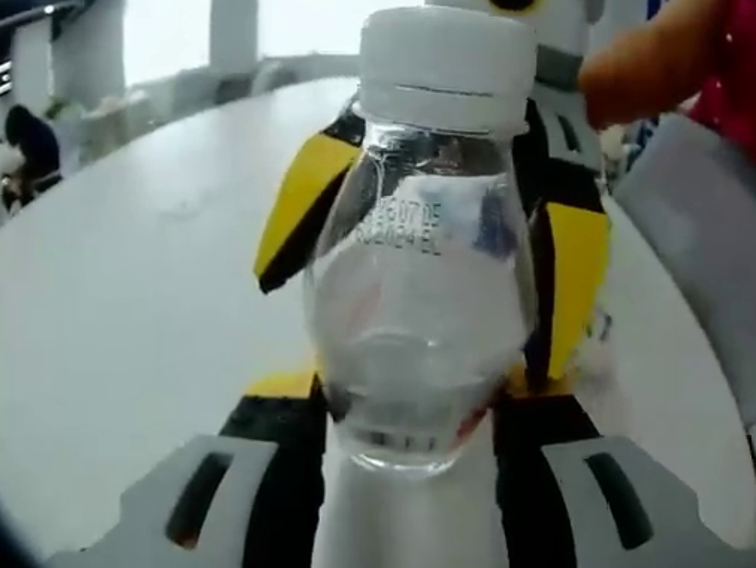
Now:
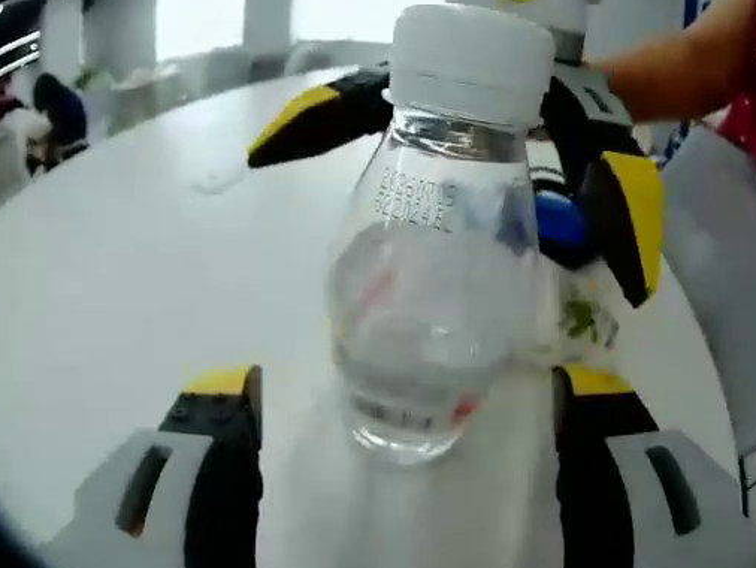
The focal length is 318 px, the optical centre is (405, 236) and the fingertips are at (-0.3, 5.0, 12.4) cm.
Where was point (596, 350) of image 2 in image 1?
[591, 345]
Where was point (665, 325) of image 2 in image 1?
[657, 309]
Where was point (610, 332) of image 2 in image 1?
[604, 326]
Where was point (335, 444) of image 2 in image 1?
[337, 469]
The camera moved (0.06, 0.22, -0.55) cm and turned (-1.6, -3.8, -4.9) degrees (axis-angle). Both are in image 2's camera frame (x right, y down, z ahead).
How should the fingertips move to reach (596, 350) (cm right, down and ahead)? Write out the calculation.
Match in image 1: (591, 345)
Lens distortion: too large to triangulate
Estimated depth: about 14.5 cm
Right of the camera: about 10.6 cm
Down from the camera: about 6.3 cm
Offset = (right, down, depth) - fingertips = (10.6, 6.3, 14.5) - (-0.3, 5.0, 12.4) = (10.9, 1.3, 2.1) cm
Would the fingertips close on that exact spot? no
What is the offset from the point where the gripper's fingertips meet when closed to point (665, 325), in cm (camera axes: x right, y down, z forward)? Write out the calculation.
Match in image 1: (657, 309)
Lens distortion: too large to triangulate
Estimated depth: about 21.7 cm
Right of the camera: about 24.7 cm
Down from the camera: about 8.4 cm
Offset = (right, down, depth) - fingertips = (24.7, 8.4, 21.7) - (-0.3, 5.0, 12.4) = (25.0, 3.4, 9.3) cm
Would the fingertips close on that exact spot? no
